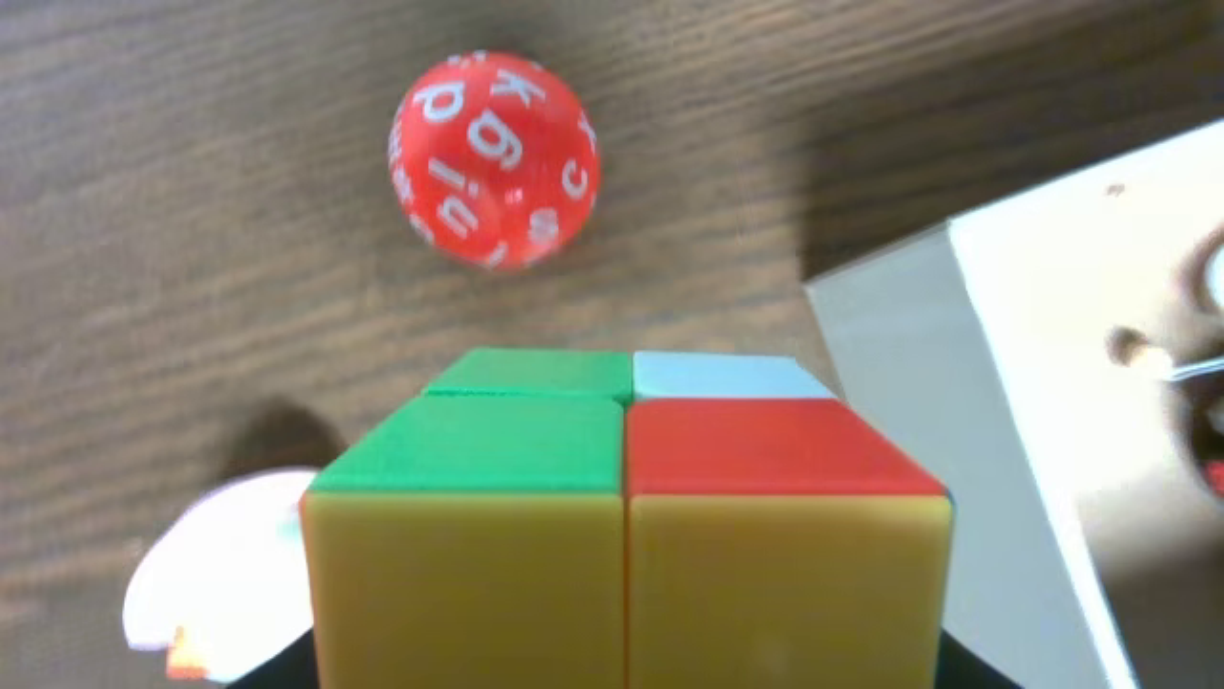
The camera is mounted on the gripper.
I need the 3D location of the red toy in the camera's coordinate frame (x right, y down, z forward). What is it in m?
(-0.034, -0.053, 0.164)
